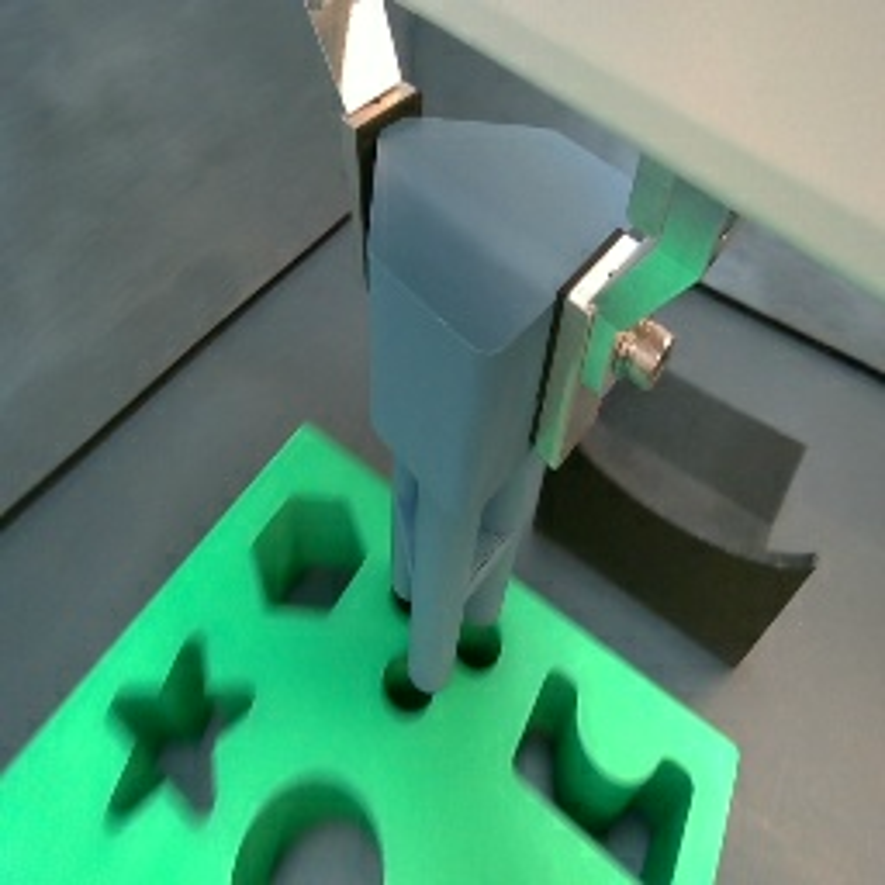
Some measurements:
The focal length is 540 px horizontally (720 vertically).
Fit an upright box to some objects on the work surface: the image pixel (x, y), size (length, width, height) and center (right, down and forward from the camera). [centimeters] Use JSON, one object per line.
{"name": "black curved block", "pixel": [675, 492], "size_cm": [11.5, 10.5, 6.3], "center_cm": [13.2, 1.3, 30.3]}

